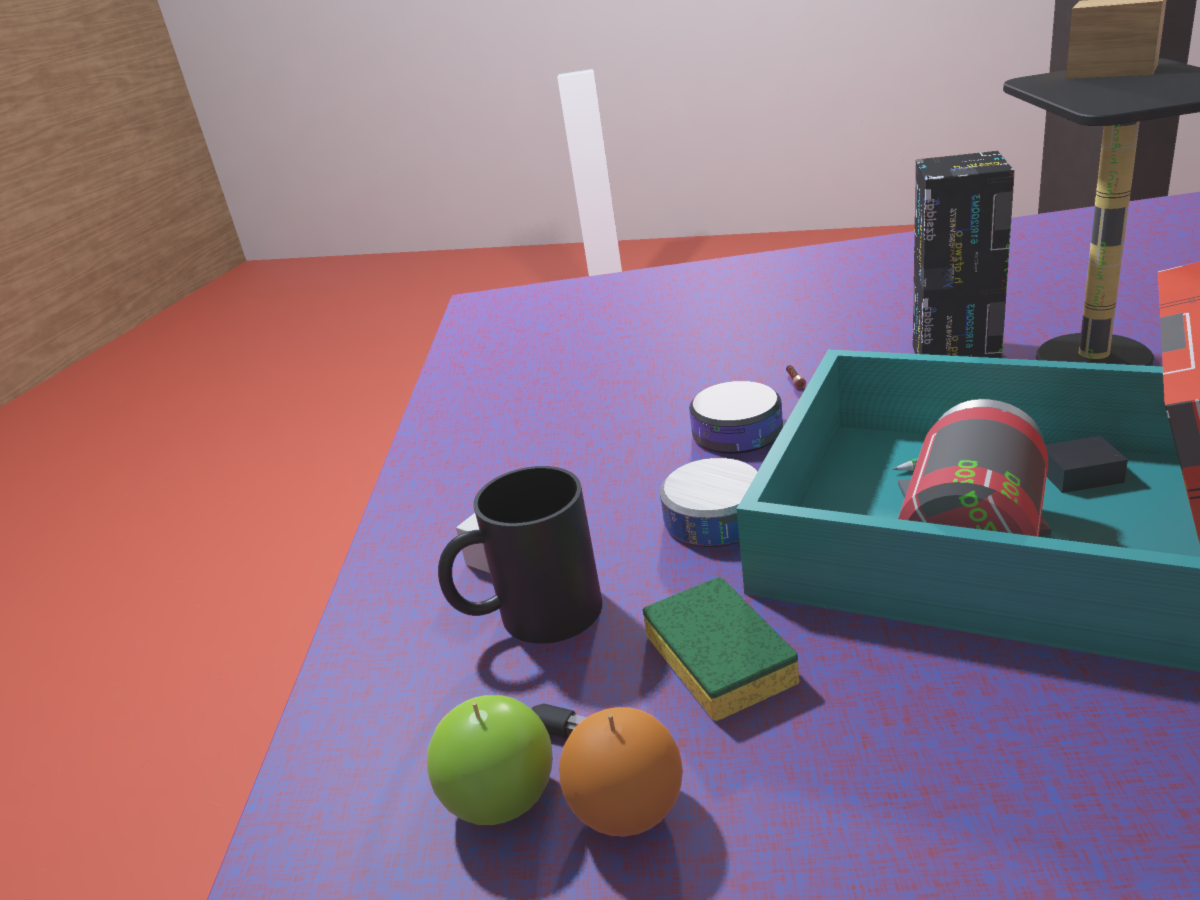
| measured depth of the can at [705, 501] | 29 in |
| range to the mug at [532, 555] | 25 in |
| depth excess of the block at [1085, 464] over the spot at pixel [495, 696] | 7 in |
| the spot at pixel [489, 803] observed depth | 20 in |
| dist the block at [1085, 464] to the can at [705, 501] | 11 in |
| foreground pick, the spot at pixel [582, 284] vs the spot at pixel [600, 817] | the spot at pixel [600, 817] |
| depth at the spot at pixel [943, 609] | 25 in |
